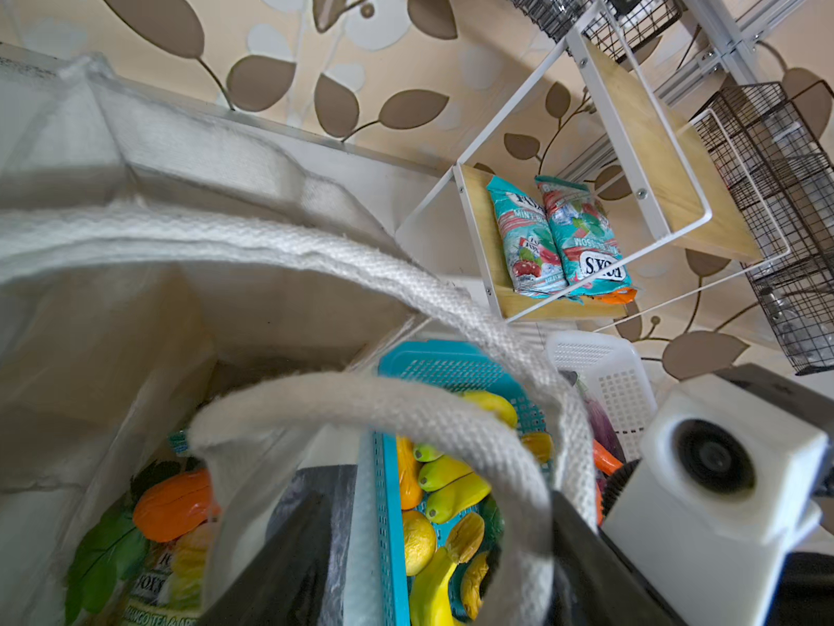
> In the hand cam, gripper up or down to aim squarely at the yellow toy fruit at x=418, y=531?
down
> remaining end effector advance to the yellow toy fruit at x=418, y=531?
16.7cm
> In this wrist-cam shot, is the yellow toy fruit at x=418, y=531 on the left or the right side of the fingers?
left
